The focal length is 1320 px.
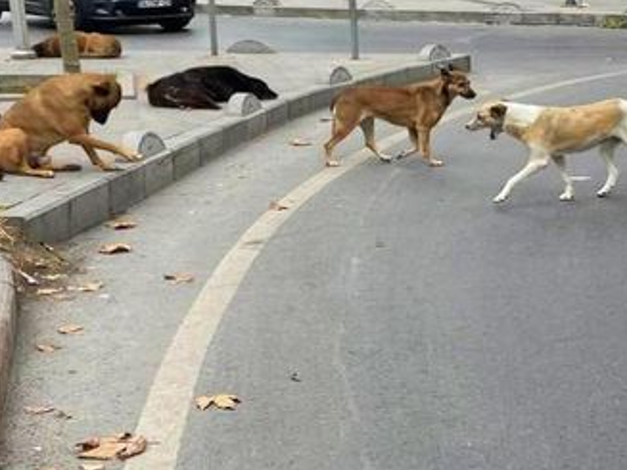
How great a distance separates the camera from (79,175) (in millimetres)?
8811

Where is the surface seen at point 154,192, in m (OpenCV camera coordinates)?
(-1.12, -0.29, 9.30)

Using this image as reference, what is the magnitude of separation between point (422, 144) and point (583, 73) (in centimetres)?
642

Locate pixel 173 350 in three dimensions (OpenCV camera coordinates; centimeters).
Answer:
(-61, 50, 570)

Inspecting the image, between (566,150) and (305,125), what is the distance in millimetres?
4261

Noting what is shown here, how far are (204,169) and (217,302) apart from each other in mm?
3848

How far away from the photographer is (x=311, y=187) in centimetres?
936

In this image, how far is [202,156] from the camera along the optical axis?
10.3 m

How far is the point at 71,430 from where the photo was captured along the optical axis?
4.82 m

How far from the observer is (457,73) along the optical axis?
987cm

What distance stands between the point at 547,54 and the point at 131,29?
7.51m

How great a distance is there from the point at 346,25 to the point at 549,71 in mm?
6904

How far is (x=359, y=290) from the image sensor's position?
657 cm

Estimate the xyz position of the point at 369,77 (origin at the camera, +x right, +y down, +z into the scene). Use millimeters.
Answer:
(587, -1664, 14155)

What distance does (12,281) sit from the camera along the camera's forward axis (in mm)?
6325

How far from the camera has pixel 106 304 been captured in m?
6.50

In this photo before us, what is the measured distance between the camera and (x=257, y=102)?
12022 mm
